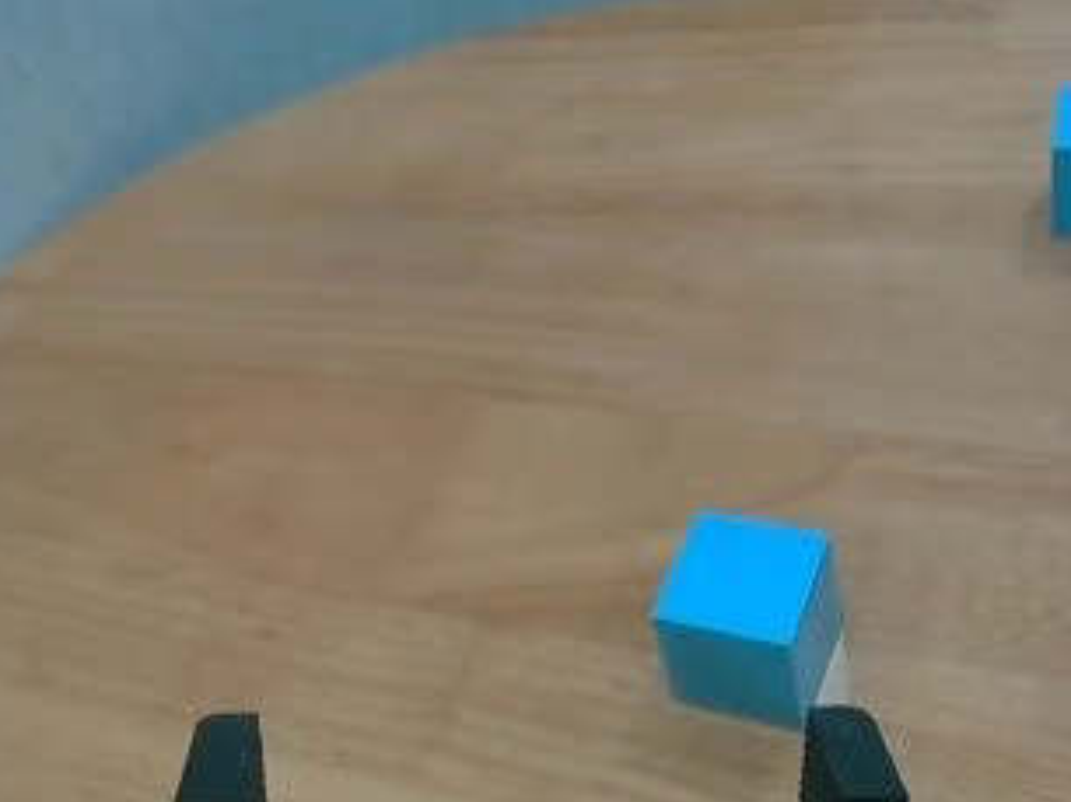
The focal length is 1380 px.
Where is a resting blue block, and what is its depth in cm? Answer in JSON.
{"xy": [754, 604], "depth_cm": 28.1}
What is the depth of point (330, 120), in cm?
54.3
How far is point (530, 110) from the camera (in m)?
0.51
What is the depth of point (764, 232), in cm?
41.5
